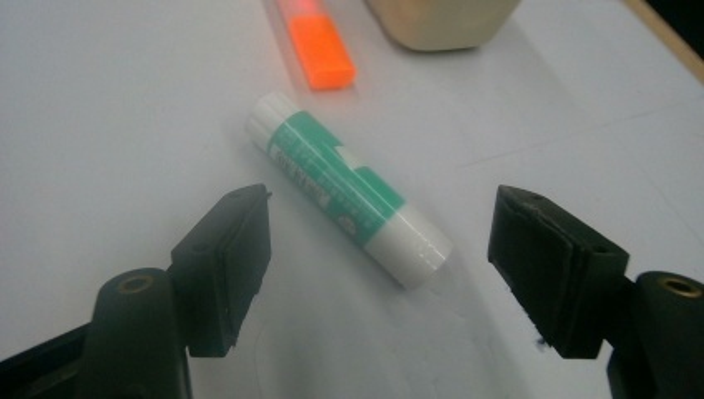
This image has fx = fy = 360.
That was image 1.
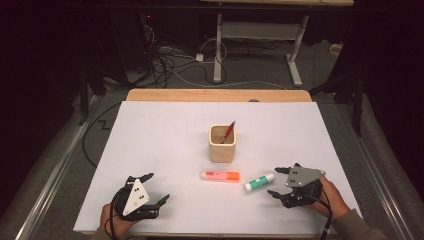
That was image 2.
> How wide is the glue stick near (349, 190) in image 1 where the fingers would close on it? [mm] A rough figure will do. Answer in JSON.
{"result_mm": 25}
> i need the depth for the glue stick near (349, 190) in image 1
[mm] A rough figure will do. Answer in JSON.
{"result_mm": 137}
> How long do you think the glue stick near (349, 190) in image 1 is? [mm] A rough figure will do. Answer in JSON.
{"result_mm": 96}
